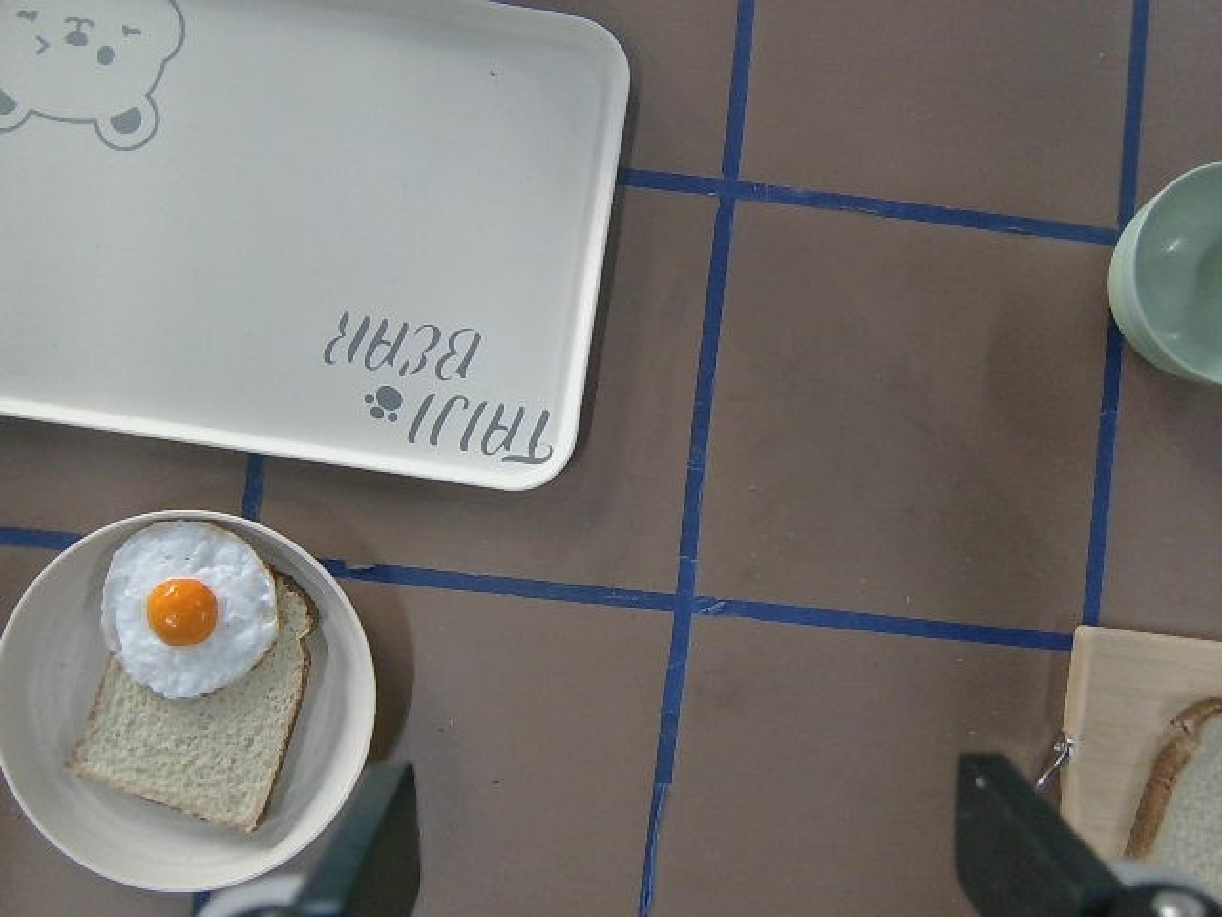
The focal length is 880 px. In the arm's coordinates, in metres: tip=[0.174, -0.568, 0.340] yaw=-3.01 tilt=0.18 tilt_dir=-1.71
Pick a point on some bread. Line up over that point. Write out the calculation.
Bread: at (201, 755)
Where the gripper would land: (611, 610)
Gap right in the picture ~ -0.219 m
Gap up in the picture ~ -0.070 m
Picture right, in the arm's axes = (cos(yaw), sin(yaw)) = (cos(-3.01), sin(-3.01)) = (-0.991, -0.131)
Picture up, in the arm's axes = (-sin(yaw), cos(yaw)) = (0.131, -0.991)
Move = gap right * picture right + gap up * picture up = -0.219 * (-0.991, -0.131) + (-0.070) * (0.131, -0.991) = (0.208, 0.098) m
Goal = tip + move = (0.174, -0.568) + (0.208, 0.098) = (0.382, -0.470) m
Length of the move = sqrt(0.208**2 + 0.098**2) = 0.230 m
Lined up already (within 0.02 m)? 0.230 >= 0.02, so no
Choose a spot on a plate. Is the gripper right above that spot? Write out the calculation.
Plate: at (134, 841)
Where the gripper would land: (611, 610)
Gap right in the picture ~ -0.257 m
Gap up in the picture ~ -0.116 m
Picture right, in the arm's axes = (cos(yaw), sin(yaw)) = (cos(-3.01), sin(-3.01)) = (-0.991, -0.131)
Picture up, in the arm's axes = (-sin(yaw), cos(yaw)) = (0.131, -0.991)
Move = gap right * picture right + gap up * picture up = -0.257 * (-0.991, -0.131) + (-0.116) * (0.131, -0.991) = (0.239, 0.149) m
Goal = tip + move = (0.174, -0.568) + (0.239, 0.149) = (0.413, -0.419) m
Length of the move = sqrt(0.239**2 + 0.149**2) = 0.282 m
Lined up (within 0.02 m)? 0.282 >= 0.02, so no
